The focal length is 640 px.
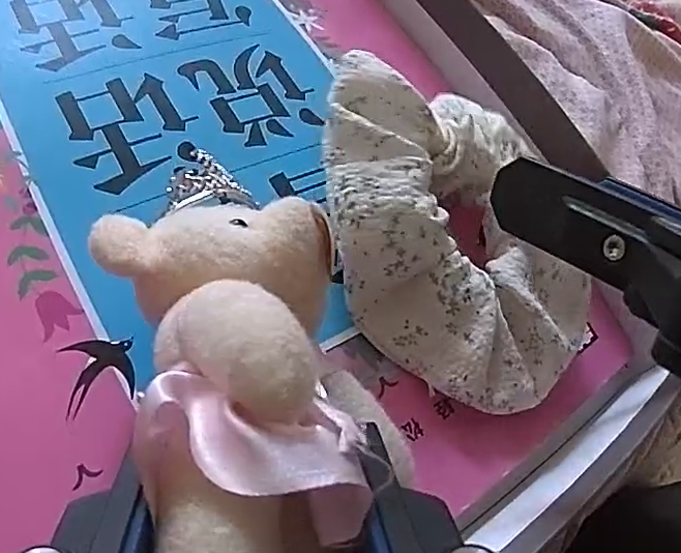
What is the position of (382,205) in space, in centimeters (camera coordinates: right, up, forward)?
(1.1, 1.8, 16.6)

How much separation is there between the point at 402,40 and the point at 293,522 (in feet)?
0.690

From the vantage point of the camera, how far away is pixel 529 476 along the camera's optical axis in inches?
7.03

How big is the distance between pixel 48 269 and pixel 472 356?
0.377ft

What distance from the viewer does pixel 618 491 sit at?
24.3 centimetres

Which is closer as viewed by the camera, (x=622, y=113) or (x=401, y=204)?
(x=401, y=204)

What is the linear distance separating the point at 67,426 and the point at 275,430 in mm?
68

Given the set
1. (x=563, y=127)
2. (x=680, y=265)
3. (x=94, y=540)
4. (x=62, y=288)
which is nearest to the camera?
(x=94, y=540)

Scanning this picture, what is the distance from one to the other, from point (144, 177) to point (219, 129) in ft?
0.102

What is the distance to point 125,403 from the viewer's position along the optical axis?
0.143 m

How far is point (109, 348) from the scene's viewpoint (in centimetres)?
14.8

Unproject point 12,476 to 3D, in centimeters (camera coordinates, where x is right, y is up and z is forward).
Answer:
(-7.3, -4.6, 12.5)

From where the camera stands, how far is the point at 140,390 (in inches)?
5.74

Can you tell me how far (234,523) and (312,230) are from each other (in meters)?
0.067

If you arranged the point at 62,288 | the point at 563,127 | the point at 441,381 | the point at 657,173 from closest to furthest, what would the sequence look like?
the point at 62,288
the point at 441,381
the point at 563,127
the point at 657,173

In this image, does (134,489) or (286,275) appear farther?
(286,275)

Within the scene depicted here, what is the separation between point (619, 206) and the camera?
5.04 inches

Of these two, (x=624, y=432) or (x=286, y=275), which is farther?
(x=624, y=432)

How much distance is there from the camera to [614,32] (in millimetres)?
308

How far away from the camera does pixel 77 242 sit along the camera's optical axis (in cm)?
15.6

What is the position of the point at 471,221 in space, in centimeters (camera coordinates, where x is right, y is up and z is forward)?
(4.1, 1.7, 19.5)

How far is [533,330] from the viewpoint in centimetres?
18.1

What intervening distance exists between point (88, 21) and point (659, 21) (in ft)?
1.184
